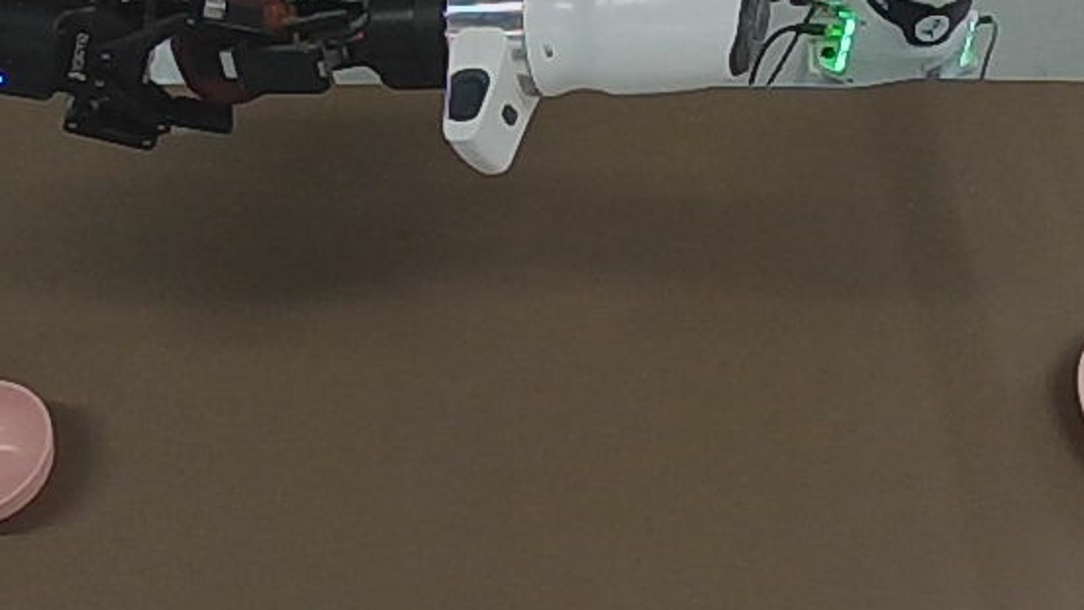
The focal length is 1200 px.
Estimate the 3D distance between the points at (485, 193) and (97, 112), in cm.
45.4
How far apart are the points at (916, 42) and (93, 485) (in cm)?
96.2
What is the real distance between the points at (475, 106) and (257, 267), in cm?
48.1
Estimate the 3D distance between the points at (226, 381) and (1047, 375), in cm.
70.5
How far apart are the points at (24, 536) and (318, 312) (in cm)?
30.1
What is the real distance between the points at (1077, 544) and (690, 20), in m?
0.564
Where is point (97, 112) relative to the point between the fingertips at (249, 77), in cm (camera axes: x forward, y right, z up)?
0.1, -9.8, -2.2
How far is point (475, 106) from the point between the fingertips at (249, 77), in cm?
17.5
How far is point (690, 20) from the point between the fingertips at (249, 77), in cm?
29.2
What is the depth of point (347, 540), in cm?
94.3
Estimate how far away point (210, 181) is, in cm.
116.8
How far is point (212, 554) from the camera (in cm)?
93.9
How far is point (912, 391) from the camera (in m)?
1.033
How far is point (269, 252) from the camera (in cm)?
111.4
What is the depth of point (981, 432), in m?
1.007
